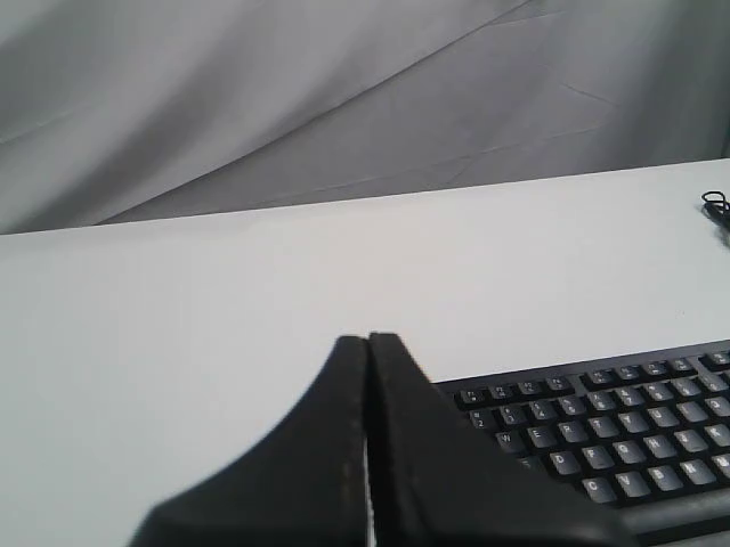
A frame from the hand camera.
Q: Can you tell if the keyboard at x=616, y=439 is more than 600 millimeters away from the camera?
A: no
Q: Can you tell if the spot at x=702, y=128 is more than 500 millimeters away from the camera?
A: yes
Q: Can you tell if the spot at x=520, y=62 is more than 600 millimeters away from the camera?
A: yes
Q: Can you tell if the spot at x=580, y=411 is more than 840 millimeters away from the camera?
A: no
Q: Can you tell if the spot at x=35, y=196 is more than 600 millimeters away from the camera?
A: yes
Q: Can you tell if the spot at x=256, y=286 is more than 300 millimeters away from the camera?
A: yes
